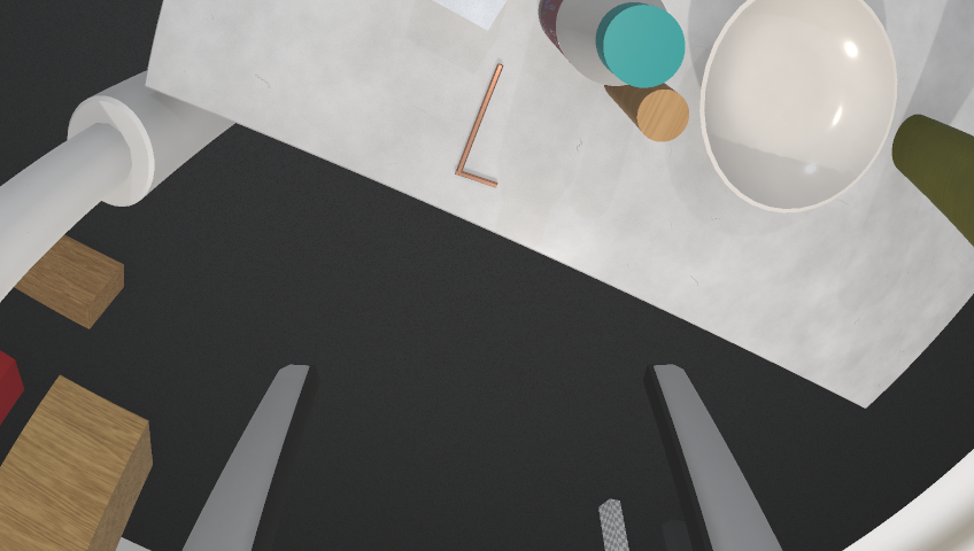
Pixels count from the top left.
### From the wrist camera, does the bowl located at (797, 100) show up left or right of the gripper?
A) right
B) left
A)

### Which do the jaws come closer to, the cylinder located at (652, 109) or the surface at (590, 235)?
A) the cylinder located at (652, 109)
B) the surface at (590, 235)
A)

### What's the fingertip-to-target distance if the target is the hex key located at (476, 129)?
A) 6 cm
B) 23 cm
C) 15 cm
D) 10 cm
B)

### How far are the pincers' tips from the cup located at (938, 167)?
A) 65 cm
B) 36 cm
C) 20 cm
B)

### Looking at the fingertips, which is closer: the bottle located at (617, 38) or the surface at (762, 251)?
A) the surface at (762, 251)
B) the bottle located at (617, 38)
B)

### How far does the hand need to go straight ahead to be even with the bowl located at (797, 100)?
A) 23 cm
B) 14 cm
A)

